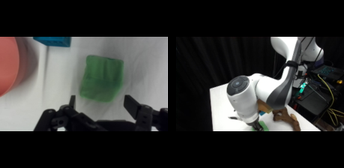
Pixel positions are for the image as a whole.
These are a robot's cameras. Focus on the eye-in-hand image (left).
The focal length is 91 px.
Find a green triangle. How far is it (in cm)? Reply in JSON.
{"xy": [102, 79], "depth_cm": 17.0}
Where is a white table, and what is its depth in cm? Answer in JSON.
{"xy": [150, 64], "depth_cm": 20.4}
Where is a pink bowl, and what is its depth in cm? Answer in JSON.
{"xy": [9, 64], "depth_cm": 22.0}
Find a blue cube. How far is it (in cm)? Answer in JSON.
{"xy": [52, 41], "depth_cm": 16.7}
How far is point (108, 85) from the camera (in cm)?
17.1
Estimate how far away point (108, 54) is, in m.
0.205
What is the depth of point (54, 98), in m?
0.231
